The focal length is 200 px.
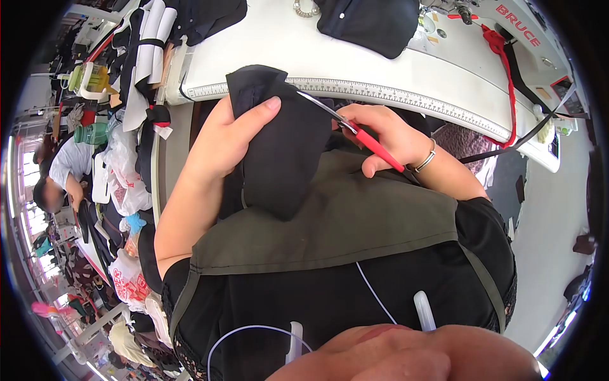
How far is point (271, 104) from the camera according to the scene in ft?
0.529

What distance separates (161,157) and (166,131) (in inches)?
2.63

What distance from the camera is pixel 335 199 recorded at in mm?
228

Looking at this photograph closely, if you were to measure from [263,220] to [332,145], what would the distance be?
27.3 centimetres

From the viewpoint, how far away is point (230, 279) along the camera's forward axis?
0.630ft

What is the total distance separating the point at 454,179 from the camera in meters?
0.232

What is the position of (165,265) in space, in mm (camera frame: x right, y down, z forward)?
(-228, 116, 249)

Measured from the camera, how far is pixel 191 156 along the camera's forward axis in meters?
0.172

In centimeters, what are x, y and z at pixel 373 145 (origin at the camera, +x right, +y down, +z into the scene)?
(7.8, -5.6, 20.4)

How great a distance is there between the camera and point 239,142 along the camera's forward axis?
163 mm

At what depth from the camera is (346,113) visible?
205 mm

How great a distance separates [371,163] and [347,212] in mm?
60

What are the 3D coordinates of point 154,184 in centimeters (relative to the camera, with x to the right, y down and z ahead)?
(-37.3, -2.7, 38.6)

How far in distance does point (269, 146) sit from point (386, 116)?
13.9 centimetres

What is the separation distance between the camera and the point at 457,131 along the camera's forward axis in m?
0.710

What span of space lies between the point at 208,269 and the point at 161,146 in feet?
1.248

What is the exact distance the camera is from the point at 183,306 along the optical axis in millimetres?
166
